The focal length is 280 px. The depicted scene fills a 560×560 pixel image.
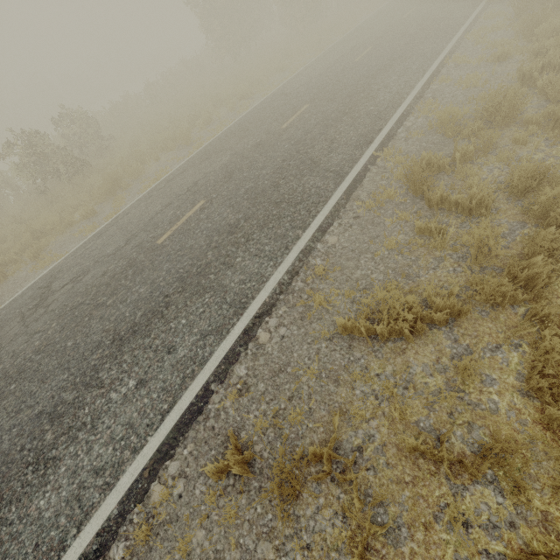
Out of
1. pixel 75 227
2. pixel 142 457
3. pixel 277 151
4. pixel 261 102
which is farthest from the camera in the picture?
pixel 261 102

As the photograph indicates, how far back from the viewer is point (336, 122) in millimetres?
8500

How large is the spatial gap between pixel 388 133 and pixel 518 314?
18.6 ft

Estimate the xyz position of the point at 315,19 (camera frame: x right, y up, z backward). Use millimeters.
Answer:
(2636, 19364, -20828)

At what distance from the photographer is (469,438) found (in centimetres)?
285

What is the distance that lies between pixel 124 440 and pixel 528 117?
9397 mm

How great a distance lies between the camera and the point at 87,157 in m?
16.1

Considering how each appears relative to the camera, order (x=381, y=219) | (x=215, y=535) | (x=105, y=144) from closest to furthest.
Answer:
(x=215, y=535)
(x=381, y=219)
(x=105, y=144)

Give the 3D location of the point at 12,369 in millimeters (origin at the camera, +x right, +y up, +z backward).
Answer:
(-5210, -1748, -5457)

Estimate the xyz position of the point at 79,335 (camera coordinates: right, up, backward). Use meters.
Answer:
(-3.95, -1.09, -5.51)

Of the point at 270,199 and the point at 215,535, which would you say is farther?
the point at 270,199

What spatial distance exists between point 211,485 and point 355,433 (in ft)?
5.92

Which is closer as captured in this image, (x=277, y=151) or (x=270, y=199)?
(x=270, y=199)

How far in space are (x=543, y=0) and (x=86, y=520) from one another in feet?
60.3

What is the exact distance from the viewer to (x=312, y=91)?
11.1 meters

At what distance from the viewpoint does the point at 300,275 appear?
16.6 feet

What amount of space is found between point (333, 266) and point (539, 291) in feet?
9.09

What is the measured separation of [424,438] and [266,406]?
187 centimetres

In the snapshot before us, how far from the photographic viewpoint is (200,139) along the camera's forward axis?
12.5 m

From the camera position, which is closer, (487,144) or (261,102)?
(487,144)

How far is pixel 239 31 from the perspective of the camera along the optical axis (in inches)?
813

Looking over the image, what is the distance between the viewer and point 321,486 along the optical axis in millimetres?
2967
